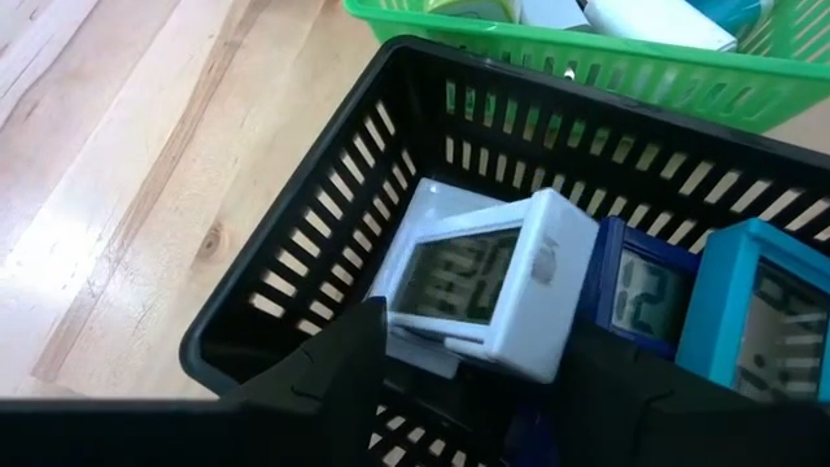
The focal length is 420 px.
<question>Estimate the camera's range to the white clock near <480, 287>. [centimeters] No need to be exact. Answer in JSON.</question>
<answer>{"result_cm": 9}</answer>
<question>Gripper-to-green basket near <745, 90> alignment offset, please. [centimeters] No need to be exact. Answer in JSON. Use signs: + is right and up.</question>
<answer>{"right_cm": 8, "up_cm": 5}</answer>
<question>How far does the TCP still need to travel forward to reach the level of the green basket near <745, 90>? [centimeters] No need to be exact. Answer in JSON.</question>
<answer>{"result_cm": 3}</answer>
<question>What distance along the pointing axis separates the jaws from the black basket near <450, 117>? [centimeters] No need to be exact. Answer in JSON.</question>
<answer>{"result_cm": 5}</answer>
